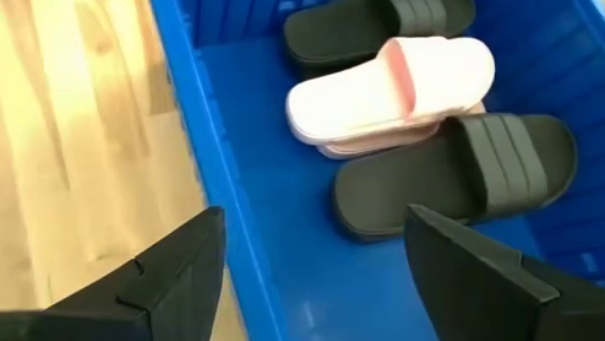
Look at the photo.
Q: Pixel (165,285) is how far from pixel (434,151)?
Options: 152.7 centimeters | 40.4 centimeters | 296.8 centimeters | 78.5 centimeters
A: 40.4 centimeters
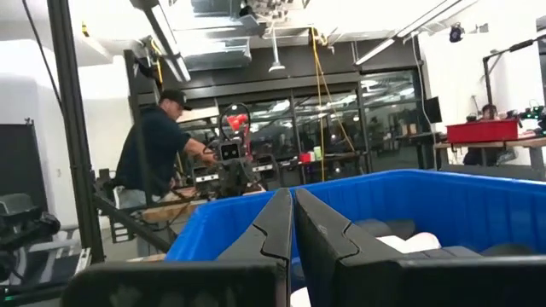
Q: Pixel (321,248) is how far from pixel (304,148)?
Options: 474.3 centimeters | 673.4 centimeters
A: 474.3 centimeters
